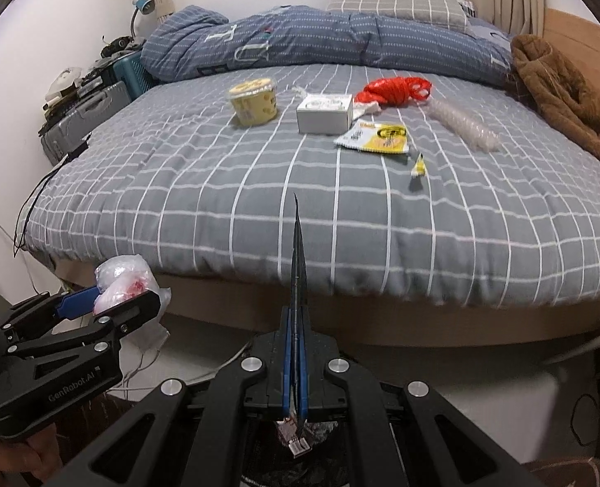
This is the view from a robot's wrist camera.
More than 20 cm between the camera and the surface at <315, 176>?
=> yes
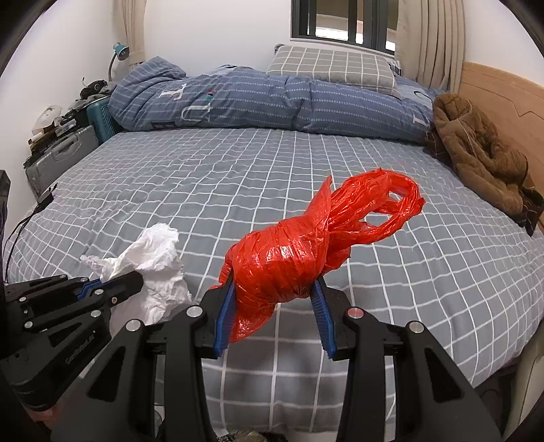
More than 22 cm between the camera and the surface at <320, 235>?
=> no
